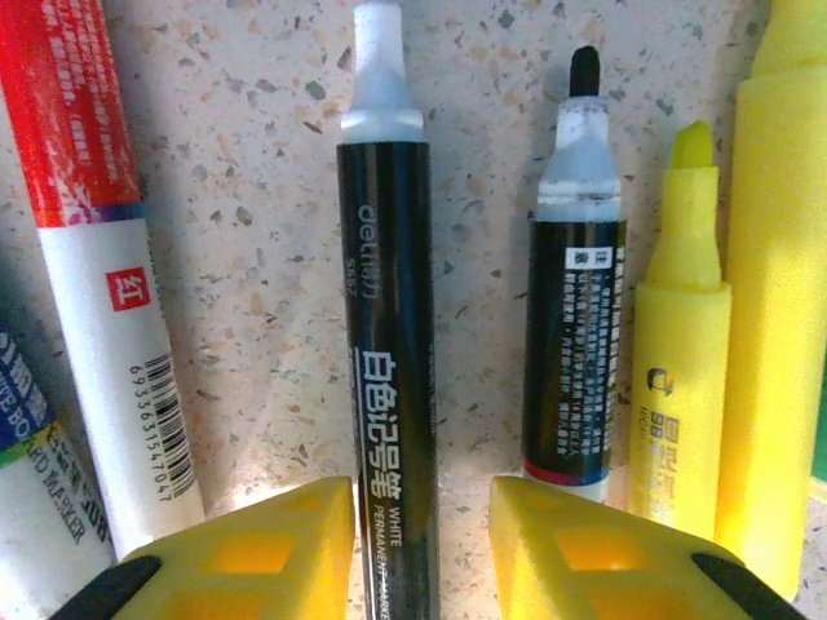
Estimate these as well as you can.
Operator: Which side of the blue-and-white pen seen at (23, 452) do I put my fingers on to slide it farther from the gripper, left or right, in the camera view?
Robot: Right
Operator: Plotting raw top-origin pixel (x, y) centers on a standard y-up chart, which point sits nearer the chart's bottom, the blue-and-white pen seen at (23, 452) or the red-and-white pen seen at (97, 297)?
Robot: The red-and-white pen
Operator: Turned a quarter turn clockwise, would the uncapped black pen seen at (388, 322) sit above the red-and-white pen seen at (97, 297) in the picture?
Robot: No
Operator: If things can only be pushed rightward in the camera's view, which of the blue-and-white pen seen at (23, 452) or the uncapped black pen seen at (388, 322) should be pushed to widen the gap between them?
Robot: The uncapped black pen
